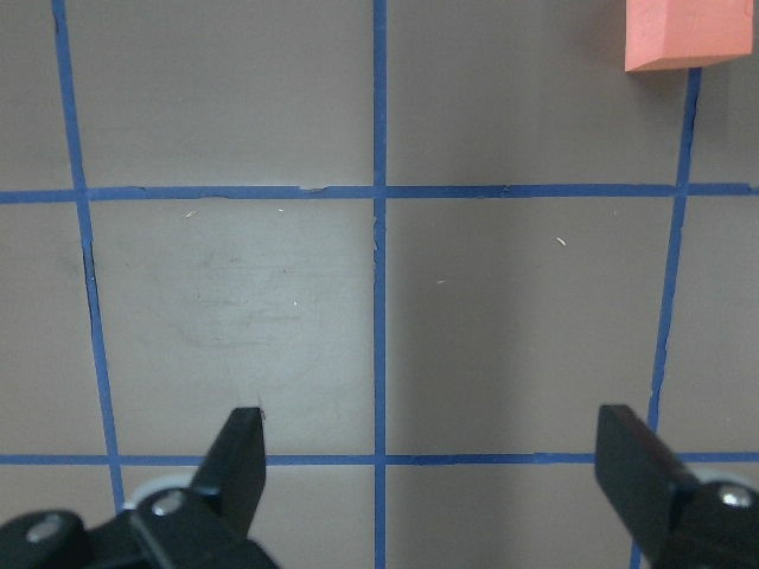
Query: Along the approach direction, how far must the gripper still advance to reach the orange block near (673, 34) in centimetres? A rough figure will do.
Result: 24
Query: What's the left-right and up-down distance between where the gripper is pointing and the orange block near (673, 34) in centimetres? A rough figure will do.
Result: 17 right, then 15 up
